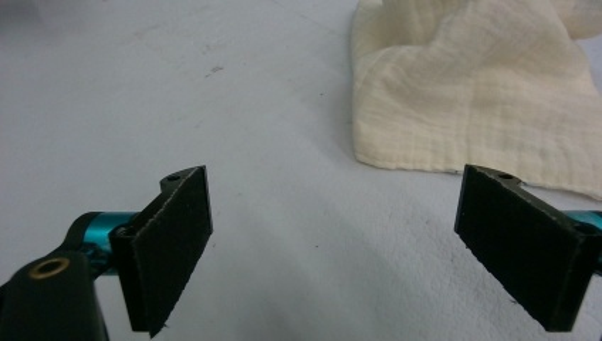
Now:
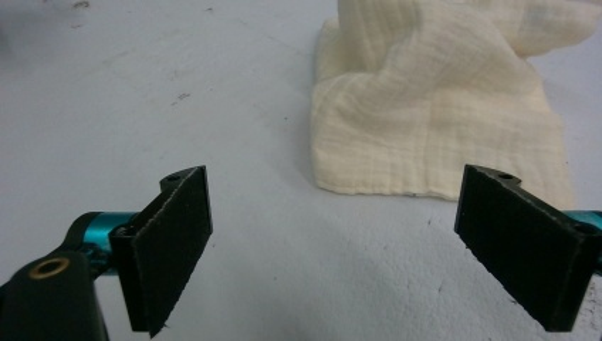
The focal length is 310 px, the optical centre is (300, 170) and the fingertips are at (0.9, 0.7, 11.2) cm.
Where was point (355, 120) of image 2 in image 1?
[400, 93]
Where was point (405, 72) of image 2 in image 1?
[458, 44]
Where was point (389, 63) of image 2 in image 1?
[442, 34]
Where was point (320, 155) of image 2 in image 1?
[362, 128]
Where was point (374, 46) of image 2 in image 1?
[422, 19]
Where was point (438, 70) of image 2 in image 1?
[489, 45]
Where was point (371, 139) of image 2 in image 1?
[413, 115]
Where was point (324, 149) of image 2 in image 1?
[366, 122]
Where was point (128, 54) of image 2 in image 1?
[159, 27]
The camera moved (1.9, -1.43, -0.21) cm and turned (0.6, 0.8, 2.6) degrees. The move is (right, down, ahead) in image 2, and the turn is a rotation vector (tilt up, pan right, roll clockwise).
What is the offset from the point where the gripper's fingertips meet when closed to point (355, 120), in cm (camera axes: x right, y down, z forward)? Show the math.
Same point in image 1: (400, 93)
Lens distortion: small
Corrected for the turn = (400, 93) rotated by (-0.6, -0.8, -2.6) degrees = (392, 92)
Parallax in x = 392 - 355 = 37 px
Pixels from centre = 392 - 300 = 92 px
Depth = (focal length * move right - pixels from centre * move ahead) / parallax = (310 * 1.9 - 92 * (-0.21)) / 37 = (589 - (-19.32)) / 37 = 608.32 / 37 = 16.4 cm
Right of the camera = (x - centre x) * depth / focal length = (355 - 300) * 16.4 / 310 = 2.9 cm
Down from the camera = (y - centre y) * depth / focal length = (120 - 170) * 16.4 / 310 = -2.6 cm
From the fingertips = (right, down, depth) - fingertips = (2.9, -2.6, 16.4) - (0.9, 0.7, 11.2) = (2.0, -3.3, 5.2) cm
Between the fingers? no
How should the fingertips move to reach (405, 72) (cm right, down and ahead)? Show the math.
Same point in image 1: (458, 44)
Lens distortion: small
Corrected for the turn = (458, 44) rotated by (-0.6, -0.8, -2.6) degrees = (446, 42)
Parallax in x = 446 - 405 = 41 px
Pixels from centre = 446 - 300 = 146 px
Depth = (focal length * move right - pixels from centre * move ahead) / parallax = (310 * 1.9 - 146 * (-0.21)) / 41 = (589 - (-30.66)) / 41 = 619.66 / 41 = 15.1 cm
Right of the camera = (x - centre x) * depth / focal length = (405 - 300) * 15.1 / 310 = 5.1 cm
Down from the camera = (y - centre y) * depth / focal length = (72 - 170) * 15.1 / 310 = -4.8 cm
From the fingertips = (right, down, depth) - fingertips = (5.1, -4.8, 15.1) - (0.9, 0.7, 11.2) = (4.2, -5.5, 3.9) cm
Between the fingers? no
